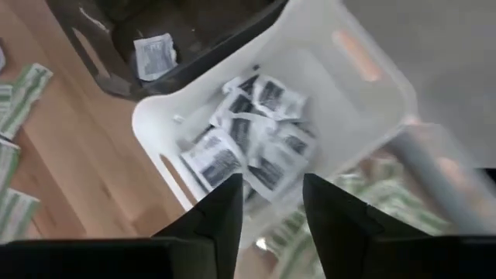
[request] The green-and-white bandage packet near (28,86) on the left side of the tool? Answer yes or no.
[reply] yes
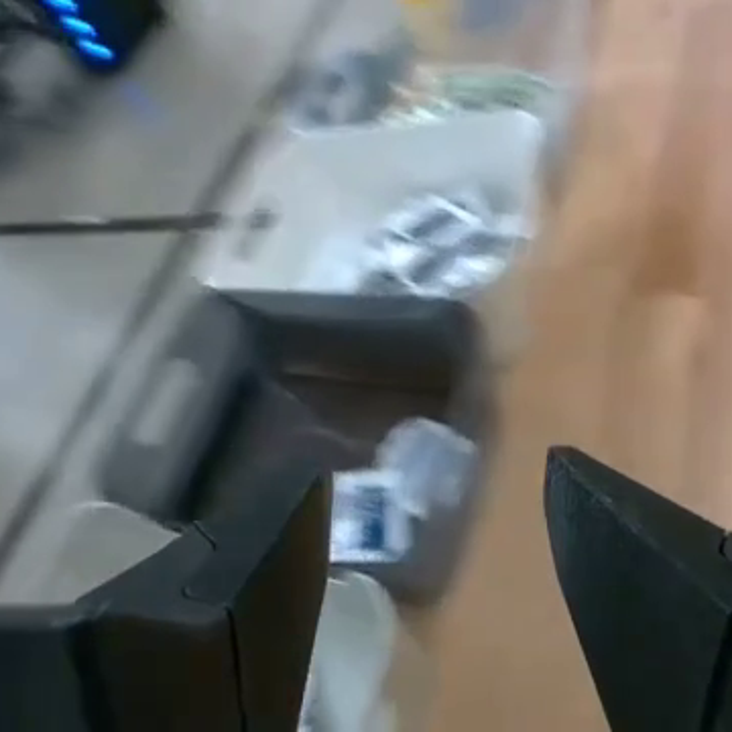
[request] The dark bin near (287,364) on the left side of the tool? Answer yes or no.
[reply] yes
